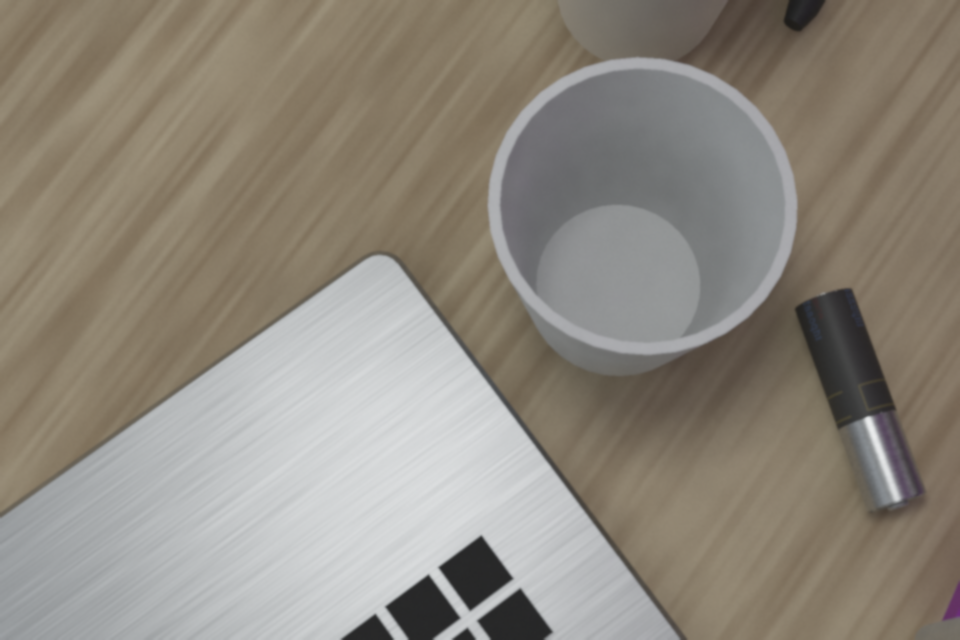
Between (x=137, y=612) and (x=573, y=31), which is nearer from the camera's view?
(x=137, y=612)

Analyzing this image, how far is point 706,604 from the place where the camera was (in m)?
0.535

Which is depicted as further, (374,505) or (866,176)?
(866,176)

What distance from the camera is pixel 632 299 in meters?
0.552

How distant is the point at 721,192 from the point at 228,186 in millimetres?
155

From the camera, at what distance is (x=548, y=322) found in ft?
1.521

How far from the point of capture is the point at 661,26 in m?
0.527

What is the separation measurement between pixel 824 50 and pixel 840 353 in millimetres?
103

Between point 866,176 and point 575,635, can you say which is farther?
point 866,176

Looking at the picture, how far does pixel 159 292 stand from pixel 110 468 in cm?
5.8

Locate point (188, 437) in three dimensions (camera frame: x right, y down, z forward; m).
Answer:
(-0.086, 0.035, 0.534)

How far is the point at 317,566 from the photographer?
1.725 ft

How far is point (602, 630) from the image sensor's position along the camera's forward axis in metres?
0.522

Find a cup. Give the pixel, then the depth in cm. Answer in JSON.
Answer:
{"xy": [640, 212], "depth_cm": 55.8}

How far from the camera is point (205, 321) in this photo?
0.554m

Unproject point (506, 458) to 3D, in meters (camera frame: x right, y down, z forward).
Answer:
(0.008, 0.041, 0.533)

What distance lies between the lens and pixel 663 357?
0.479 m

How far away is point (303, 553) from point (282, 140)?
13.1 centimetres
